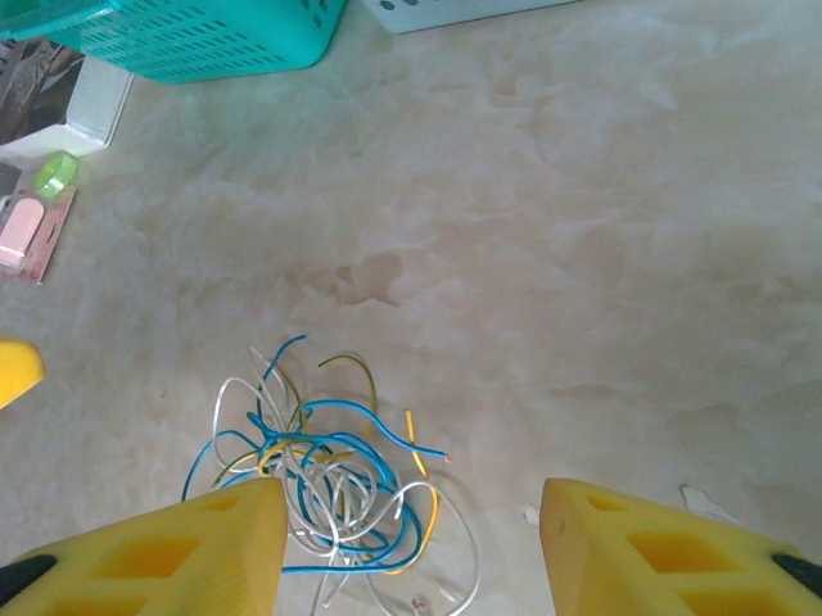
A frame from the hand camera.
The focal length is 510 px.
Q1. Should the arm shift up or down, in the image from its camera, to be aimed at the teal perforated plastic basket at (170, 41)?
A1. Up.

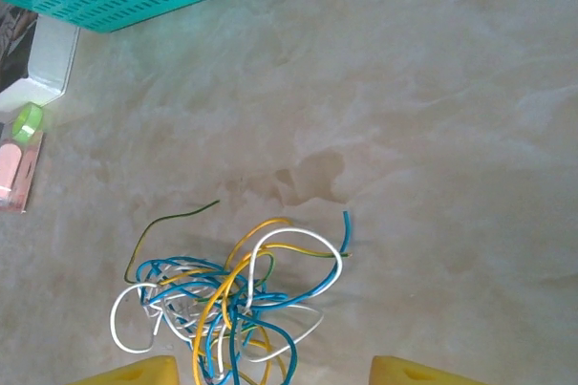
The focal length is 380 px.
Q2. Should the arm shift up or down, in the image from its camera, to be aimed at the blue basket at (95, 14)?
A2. Up.

